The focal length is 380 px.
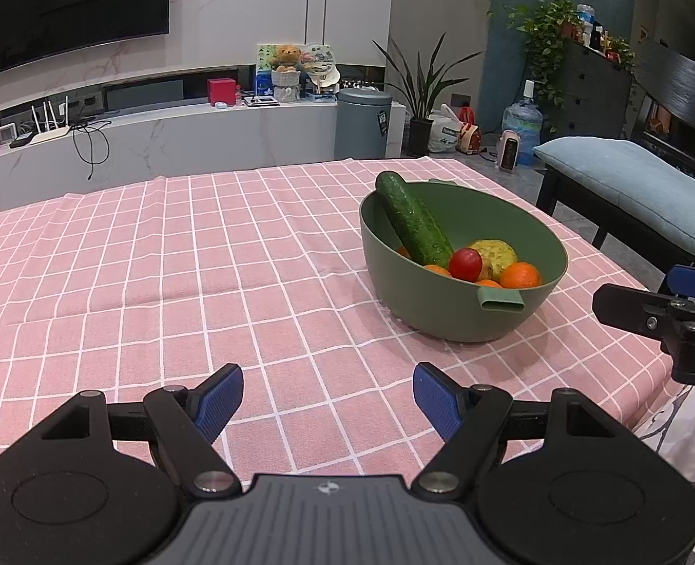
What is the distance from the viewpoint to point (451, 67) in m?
2.058

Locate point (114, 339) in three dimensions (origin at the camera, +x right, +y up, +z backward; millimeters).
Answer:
(-197, -49, -279)

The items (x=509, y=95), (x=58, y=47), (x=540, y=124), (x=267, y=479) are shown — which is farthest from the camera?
(x=509, y=95)

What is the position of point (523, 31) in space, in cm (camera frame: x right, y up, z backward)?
(126.0, 174.2, -203.9)

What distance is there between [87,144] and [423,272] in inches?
65.57

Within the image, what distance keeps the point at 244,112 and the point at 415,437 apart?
64.83 inches

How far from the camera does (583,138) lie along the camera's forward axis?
2.362 ft

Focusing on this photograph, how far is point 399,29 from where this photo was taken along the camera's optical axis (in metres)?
1.817

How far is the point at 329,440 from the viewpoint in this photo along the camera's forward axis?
23.4 centimetres

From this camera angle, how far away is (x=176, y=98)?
1610 millimetres

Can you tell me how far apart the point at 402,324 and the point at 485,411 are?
0.247m

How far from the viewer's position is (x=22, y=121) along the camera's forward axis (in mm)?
1222

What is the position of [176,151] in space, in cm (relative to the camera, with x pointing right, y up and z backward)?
(-75.6, 58.3, -151.1)

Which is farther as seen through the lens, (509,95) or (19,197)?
(509,95)

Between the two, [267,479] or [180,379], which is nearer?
[267,479]

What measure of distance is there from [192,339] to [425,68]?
224.1 cm

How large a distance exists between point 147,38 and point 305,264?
67.51 inches

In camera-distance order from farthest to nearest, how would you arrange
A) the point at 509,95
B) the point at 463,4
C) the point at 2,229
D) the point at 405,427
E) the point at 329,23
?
the point at 509,95
the point at 463,4
the point at 329,23
the point at 2,229
the point at 405,427

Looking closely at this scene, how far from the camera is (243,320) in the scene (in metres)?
0.318

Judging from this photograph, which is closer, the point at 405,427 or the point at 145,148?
the point at 405,427

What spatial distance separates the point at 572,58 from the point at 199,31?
2458 millimetres

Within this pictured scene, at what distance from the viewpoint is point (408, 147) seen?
6.832 ft

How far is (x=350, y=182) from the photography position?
596mm
